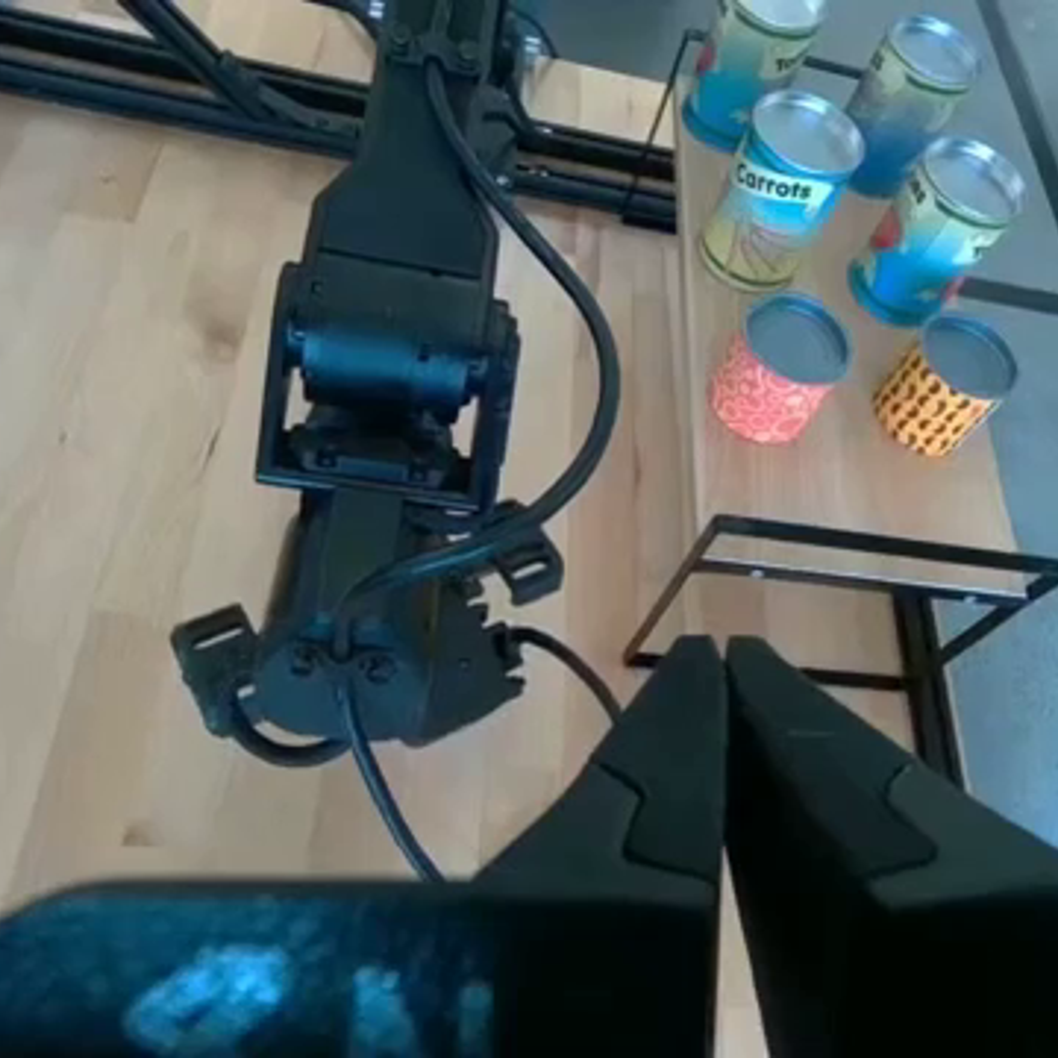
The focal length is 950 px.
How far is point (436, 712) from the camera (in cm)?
39.2
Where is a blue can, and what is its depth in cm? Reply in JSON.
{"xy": [953, 210], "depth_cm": 54.9}
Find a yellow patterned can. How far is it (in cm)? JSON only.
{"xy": [947, 386], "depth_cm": 53.1}
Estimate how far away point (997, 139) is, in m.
2.601
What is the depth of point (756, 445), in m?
0.543
